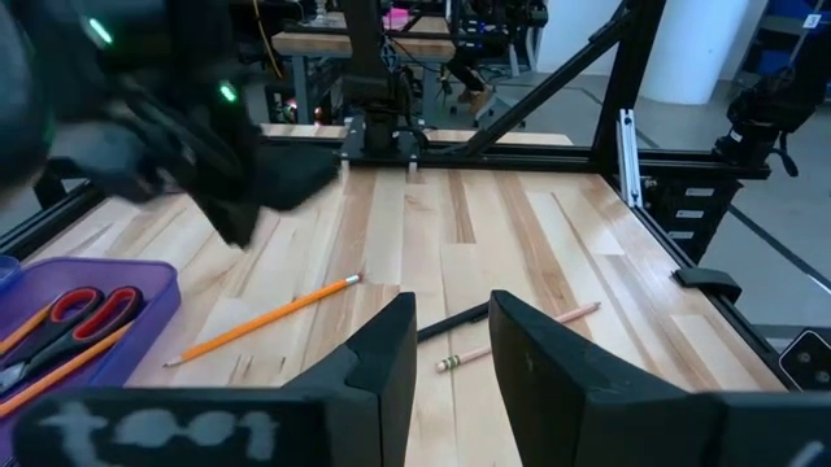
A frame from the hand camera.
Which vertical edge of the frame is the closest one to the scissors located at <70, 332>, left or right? left
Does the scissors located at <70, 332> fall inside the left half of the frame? yes
